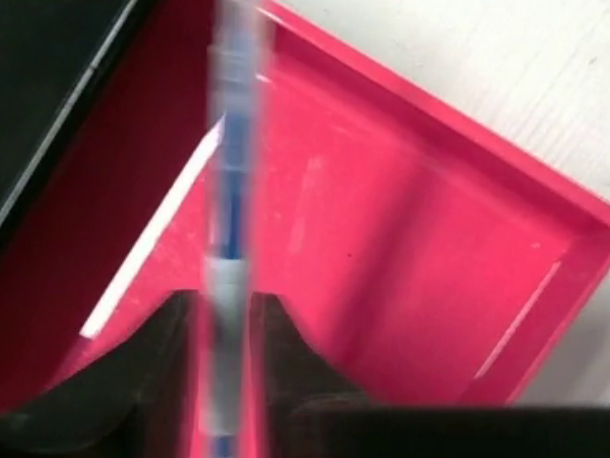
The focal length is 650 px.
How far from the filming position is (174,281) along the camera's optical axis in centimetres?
21.7

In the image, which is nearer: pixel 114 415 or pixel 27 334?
pixel 114 415

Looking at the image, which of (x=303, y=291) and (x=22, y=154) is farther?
(x=303, y=291)

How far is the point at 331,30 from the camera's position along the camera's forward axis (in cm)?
35.8

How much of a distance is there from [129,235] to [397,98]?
98 millimetres

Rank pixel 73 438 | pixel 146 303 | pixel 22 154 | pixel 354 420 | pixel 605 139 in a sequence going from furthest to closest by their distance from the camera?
pixel 605 139 > pixel 146 303 > pixel 22 154 > pixel 73 438 > pixel 354 420

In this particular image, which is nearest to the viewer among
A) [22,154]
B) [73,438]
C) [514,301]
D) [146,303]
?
[73,438]

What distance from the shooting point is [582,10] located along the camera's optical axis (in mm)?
319

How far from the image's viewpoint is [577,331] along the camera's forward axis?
0.960 feet

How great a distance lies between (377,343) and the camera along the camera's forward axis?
20.5 cm

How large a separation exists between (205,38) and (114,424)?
0.511 feet

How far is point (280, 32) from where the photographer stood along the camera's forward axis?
0.198m

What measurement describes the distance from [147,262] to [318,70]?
0.085 metres

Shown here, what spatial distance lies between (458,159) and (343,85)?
42 mm

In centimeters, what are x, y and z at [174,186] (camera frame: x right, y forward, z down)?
(-4.5, 21.8, -1.5)

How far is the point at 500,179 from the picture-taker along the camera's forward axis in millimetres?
195

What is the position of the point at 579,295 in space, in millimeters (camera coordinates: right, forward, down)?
(72, 177, 17)

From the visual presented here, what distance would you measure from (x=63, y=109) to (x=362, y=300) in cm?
10.6

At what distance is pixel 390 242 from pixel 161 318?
0.102 meters

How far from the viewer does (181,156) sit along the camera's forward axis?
0.712ft

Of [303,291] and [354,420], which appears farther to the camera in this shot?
[303,291]

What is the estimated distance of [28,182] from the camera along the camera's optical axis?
0.174 meters

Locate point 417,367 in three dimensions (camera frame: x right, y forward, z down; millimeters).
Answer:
(34, 202, 43)
